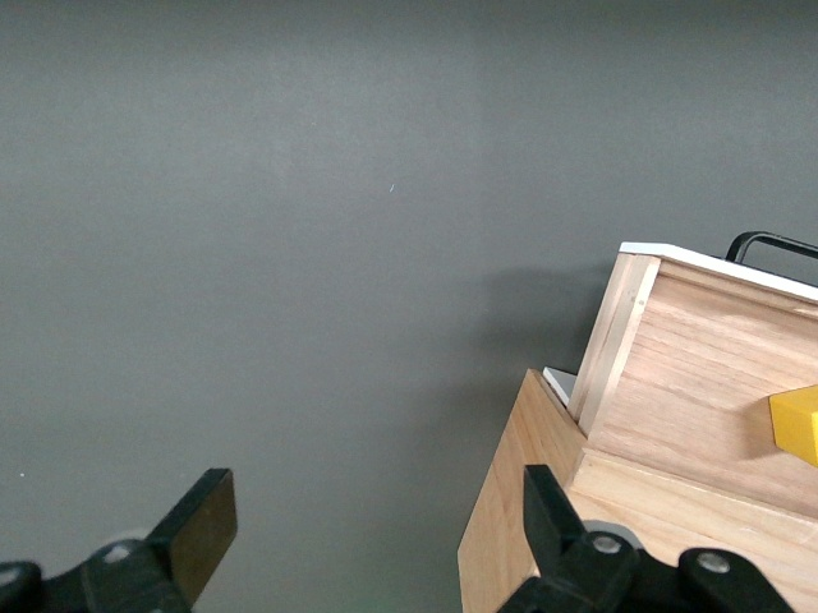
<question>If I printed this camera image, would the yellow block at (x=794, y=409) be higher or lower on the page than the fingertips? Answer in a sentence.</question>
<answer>The yellow block at (x=794, y=409) is higher in the camera image.</answer>
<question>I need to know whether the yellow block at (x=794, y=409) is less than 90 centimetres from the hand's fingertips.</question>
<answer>yes</answer>
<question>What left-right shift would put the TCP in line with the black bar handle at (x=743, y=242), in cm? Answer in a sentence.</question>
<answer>The lateral offset of the black bar handle at (x=743, y=242) from the gripper fingertips is 27.1 centimetres right.</answer>
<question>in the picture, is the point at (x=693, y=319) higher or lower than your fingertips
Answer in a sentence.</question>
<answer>The point at (x=693, y=319) is higher in the picture.</answer>
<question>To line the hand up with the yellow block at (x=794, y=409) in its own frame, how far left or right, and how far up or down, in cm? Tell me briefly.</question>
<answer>The gripper should go 32.8 centimetres right and 4.1 centimetres down.</answer>
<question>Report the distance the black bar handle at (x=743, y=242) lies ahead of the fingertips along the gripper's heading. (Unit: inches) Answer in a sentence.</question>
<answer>Looking down the gripper's axis, the fingertips are behind the black bar handle at (x=743, y=242) by 9.2 inches.</answer>
